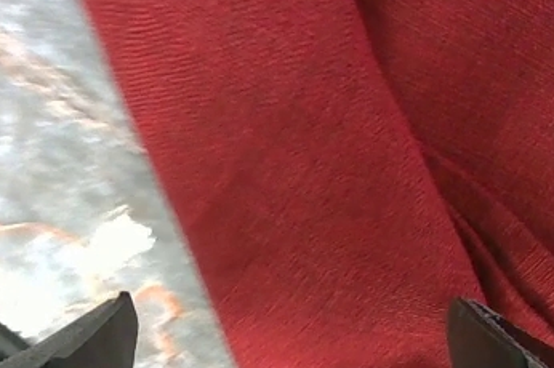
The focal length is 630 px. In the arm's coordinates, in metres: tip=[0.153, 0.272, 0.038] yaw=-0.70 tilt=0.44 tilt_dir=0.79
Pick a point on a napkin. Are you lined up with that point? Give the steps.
Napkin: pixel (429, 79)
Spot straight below the gripper: (288, 289)
Error right in the image ≈ 0.035 m
Error up in the image ≈ 0.049 m
Image right, in the arm's axes = (cos(yaw), sin(yaw)) = (cos(-0.70), sin(-0.70)) = (0.765, -0.644)
Image up, in the arm's axes = (-sin(yaw), cos(yaw)) = (0.644, 0.765)
Move = error right × image right + error up × image up = 0.035 × (0.765, -0.644) + 0.049 × (0.644, 0.765) = (0.058, 0.015) m
New position = tip + move = (0.153, 0.272) + (0.058, 0.015) = (0.211, 0.287) m
Distance to move = √(0.058² + 0.015²) = 0.060 m
Lined up (within 0.02 m)? 0.060 ≥ 0.02, so no
